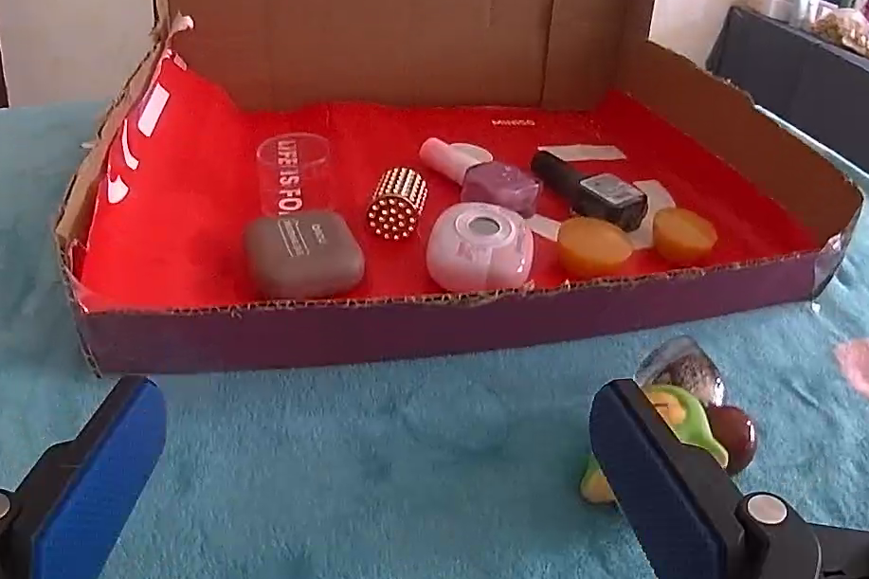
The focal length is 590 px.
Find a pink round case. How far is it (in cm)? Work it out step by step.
Location: (479, 246)
Edges: (425, 247), (534, 247)
Span in the image = 534 - 425 = 109 px
Physical span ≈ 4.6 cm
Depth = focal length * physical span / span in the image = 590 * 4.6 / 109 = 24.9 cm
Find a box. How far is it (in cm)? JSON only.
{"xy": [456, 327], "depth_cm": 20.3}
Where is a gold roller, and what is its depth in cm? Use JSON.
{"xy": [399, 204], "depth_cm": 27.1}
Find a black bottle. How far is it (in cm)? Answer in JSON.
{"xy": [593, 187], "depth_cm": 30.1}
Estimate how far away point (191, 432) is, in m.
0.183
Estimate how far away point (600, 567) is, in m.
0.144
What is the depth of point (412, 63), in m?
0.419
